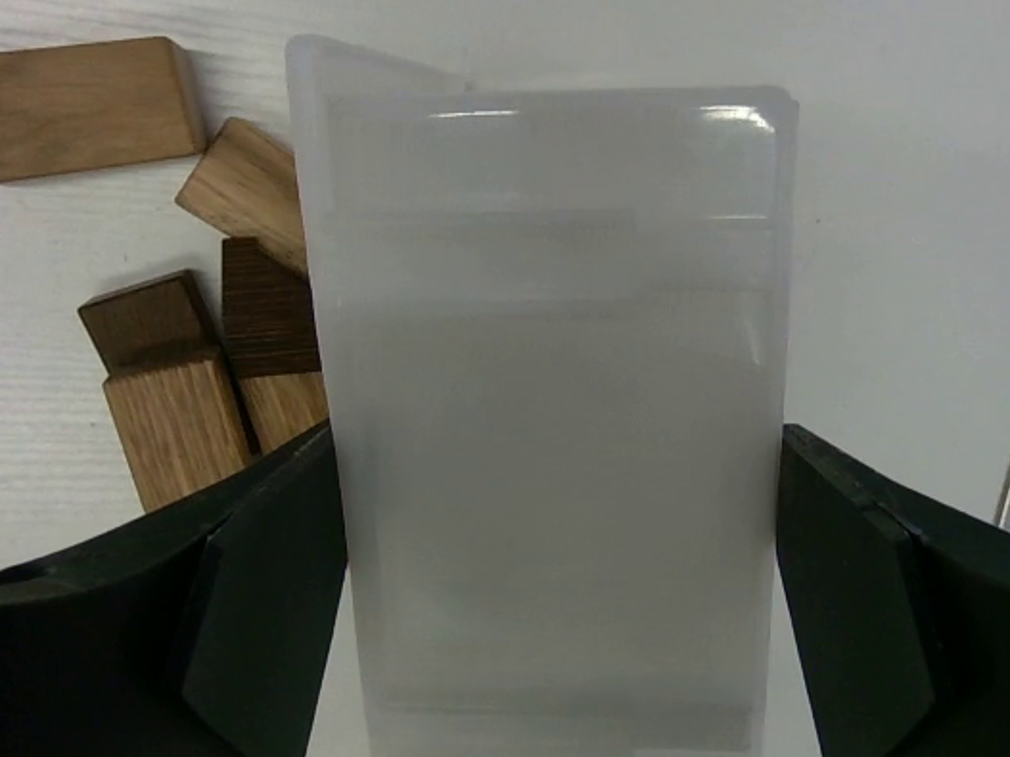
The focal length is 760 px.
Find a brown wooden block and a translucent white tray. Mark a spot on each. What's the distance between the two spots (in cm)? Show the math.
Brown wooden block: at (104, 104), depth: about 18.6 cm
Translucent white tray: at (552, 269), depth: about 13.1 cm
Difference across the image: about 12.1 cm
Depth difference = 18.6 - 13.1 = 5.5 cm
Straight-line distance = sqrt(difference across the image^2 + depth difference^2) = sqrt(12.1^2 + 5.5^2) = 13.3 cm
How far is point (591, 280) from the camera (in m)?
0.132
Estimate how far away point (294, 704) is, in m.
0.112
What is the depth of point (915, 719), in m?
0.083
